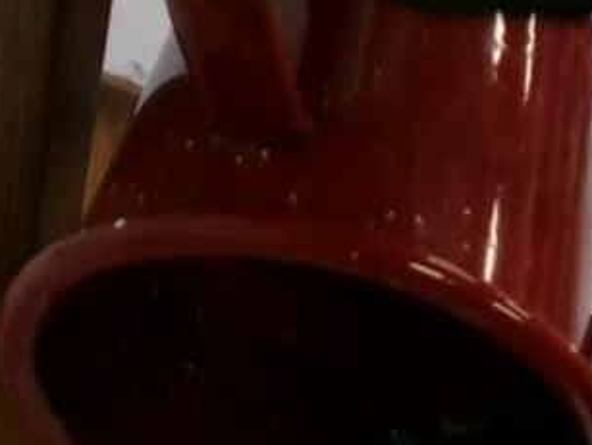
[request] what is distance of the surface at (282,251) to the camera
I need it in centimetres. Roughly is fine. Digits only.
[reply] 13
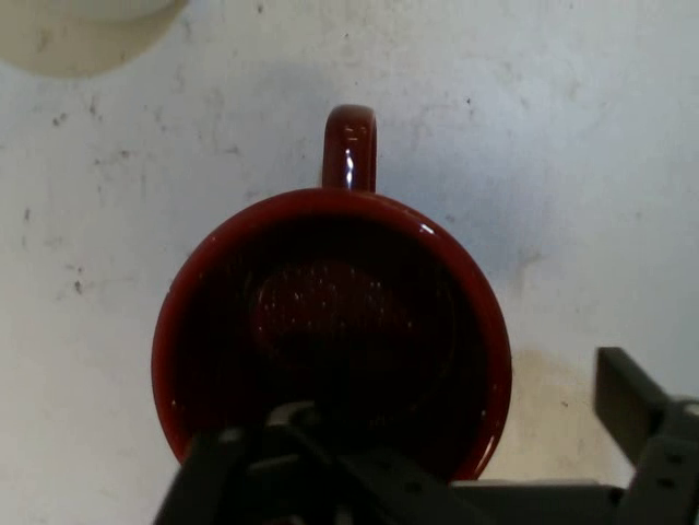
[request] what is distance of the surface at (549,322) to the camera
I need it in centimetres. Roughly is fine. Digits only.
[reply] 26
